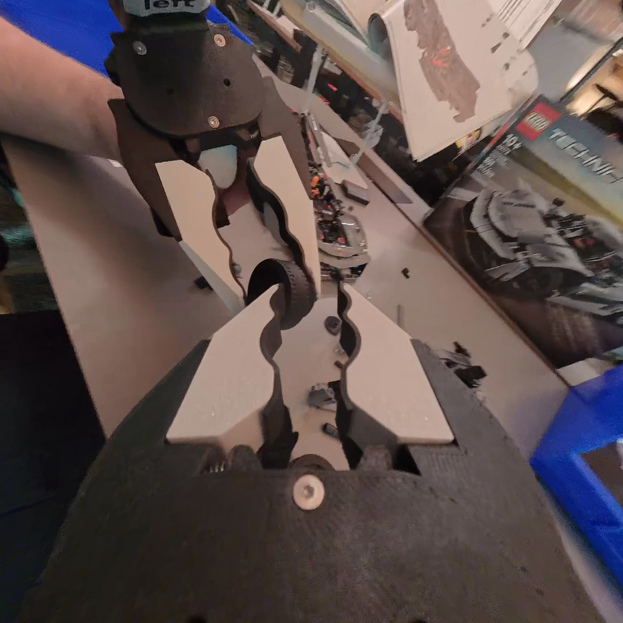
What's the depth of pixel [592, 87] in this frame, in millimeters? 3612 mm
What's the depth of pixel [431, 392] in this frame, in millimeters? 74 mm
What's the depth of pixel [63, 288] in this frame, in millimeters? 188 mm
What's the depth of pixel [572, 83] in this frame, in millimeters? 4276 mm
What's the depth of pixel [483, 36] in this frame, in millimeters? 423 mm
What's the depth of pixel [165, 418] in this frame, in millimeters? 66 mm
